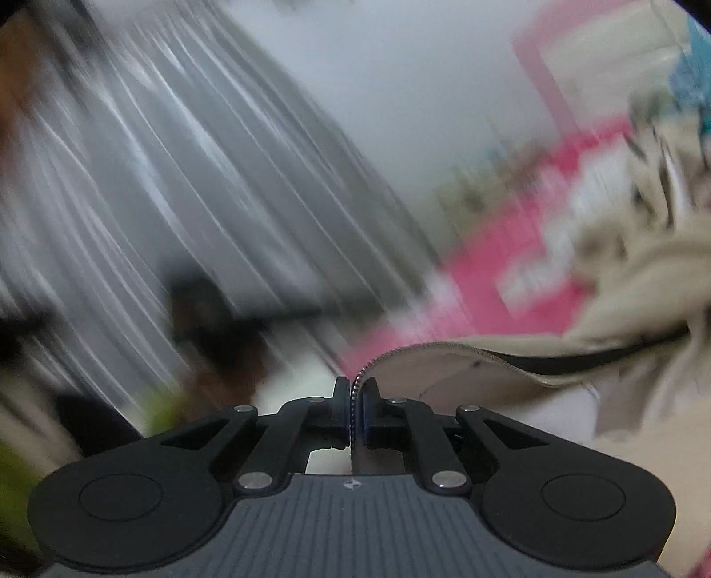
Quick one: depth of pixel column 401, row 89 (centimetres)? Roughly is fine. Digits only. 149
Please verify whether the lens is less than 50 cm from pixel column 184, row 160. No
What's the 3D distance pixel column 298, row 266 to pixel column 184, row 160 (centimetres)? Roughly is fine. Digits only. 76
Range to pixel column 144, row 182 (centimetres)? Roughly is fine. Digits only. 125
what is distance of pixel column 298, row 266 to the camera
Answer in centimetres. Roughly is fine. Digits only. 153
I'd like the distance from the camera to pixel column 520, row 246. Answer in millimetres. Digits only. 700
